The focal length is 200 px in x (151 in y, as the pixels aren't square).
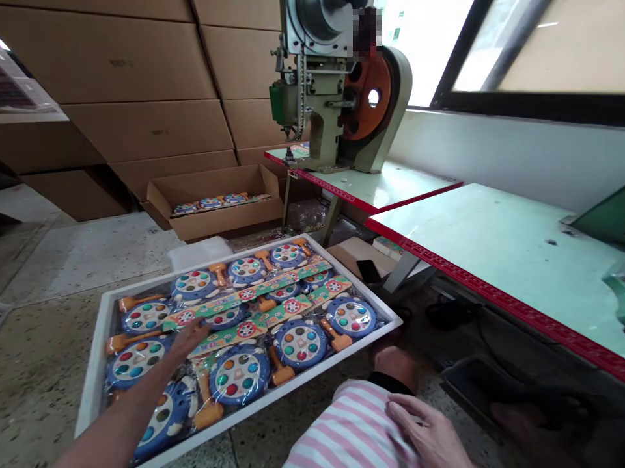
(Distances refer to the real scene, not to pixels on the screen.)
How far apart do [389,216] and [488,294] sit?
1.001ft

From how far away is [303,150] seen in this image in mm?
1254

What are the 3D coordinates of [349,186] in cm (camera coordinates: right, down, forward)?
(15.6, -26.7, 86.0)

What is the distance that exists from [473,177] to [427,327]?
905 millimetres

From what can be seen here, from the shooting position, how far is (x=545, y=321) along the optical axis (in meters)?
0.337

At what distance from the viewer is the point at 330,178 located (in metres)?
0.928

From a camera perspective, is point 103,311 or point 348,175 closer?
point 103,311

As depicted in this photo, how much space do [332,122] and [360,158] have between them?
0.233m

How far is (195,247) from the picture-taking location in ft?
3.472

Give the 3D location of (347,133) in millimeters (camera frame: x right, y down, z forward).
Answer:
(168, -648, 997)

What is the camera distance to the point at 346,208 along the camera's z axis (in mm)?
1691

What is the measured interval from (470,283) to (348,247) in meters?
0.742

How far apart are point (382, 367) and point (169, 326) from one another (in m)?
0.646

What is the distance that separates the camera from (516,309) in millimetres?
360

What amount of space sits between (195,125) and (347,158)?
101.0 cm

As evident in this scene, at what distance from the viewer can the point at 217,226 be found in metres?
1.236

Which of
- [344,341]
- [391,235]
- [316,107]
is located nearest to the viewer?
[391,235]

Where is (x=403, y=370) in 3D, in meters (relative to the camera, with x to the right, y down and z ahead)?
(0.213, 0.426, 0.480)

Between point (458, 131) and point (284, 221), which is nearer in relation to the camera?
point (458, 131)

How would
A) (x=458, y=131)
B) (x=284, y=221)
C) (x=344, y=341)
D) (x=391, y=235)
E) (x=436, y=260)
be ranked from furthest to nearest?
(x=284, y=221), (x=458, y=131), (x=344, y=341), (x=391, y=235), (x=436, y=260)

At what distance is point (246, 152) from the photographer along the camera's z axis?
150.7cm

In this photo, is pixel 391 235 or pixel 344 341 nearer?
pixel 391 235

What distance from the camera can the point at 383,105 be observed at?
786 millimetres
